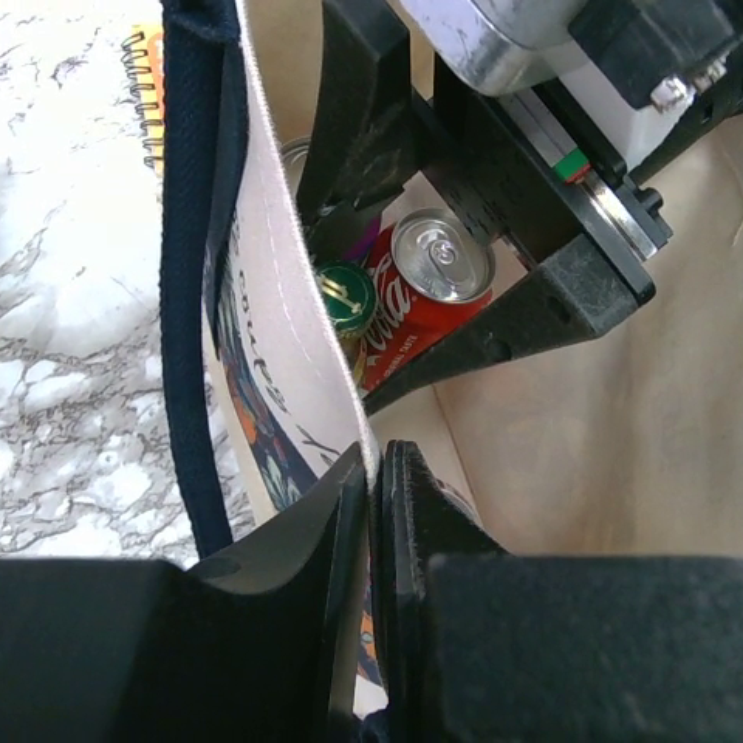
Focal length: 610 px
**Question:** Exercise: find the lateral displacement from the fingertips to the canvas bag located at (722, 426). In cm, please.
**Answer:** Right: 13 centimetres

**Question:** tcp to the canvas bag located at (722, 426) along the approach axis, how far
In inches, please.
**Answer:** 2 inches

